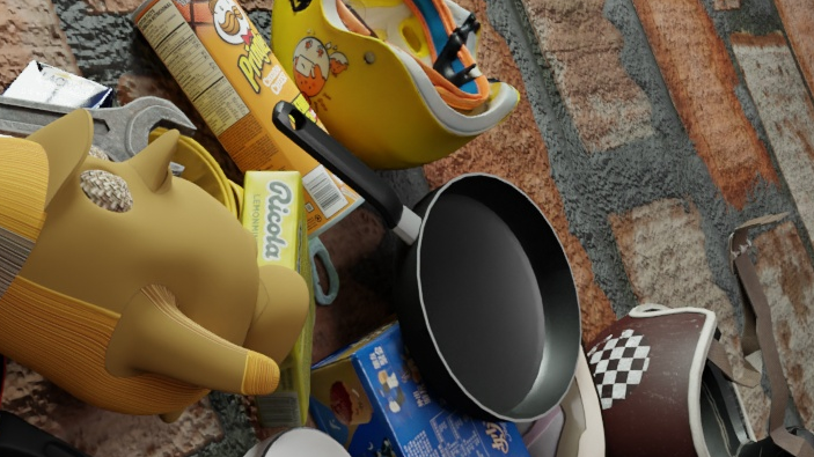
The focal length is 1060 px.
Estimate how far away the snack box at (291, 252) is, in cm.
74.0
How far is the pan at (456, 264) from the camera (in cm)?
82.5
